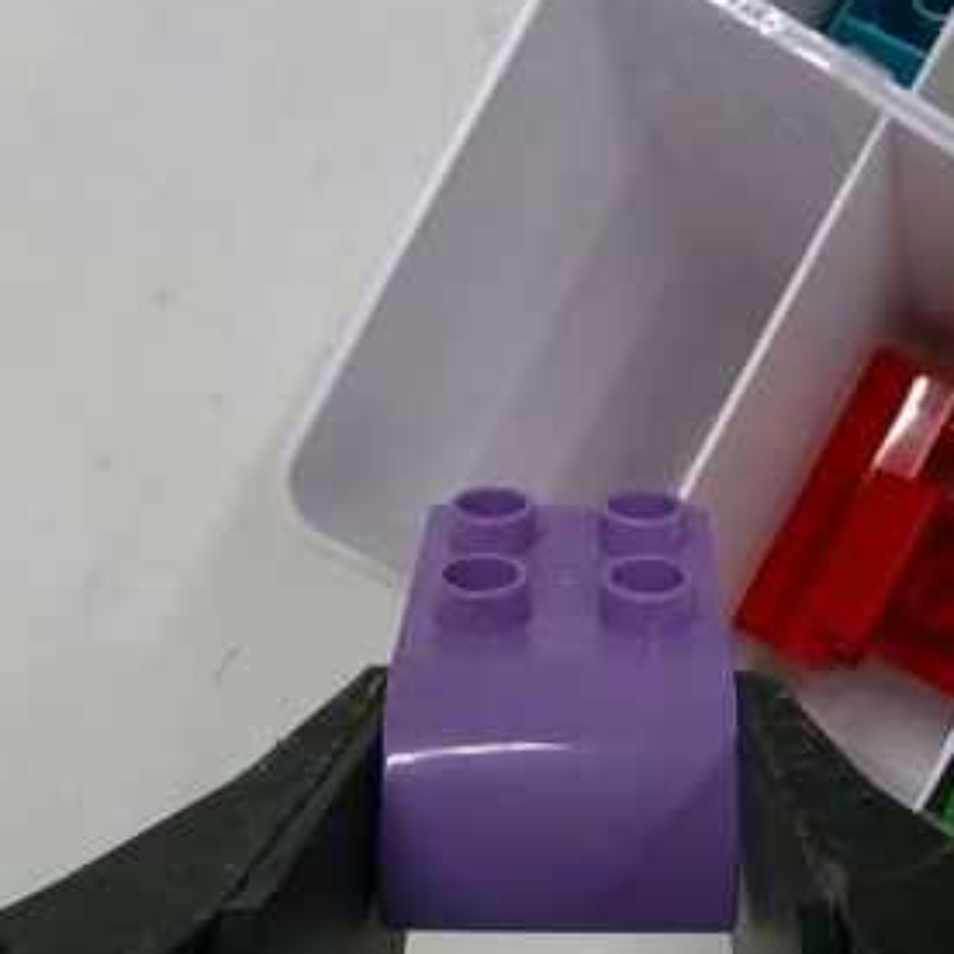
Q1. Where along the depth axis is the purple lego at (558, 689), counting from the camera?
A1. 125 mm

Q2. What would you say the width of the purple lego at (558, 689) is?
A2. 32 mm

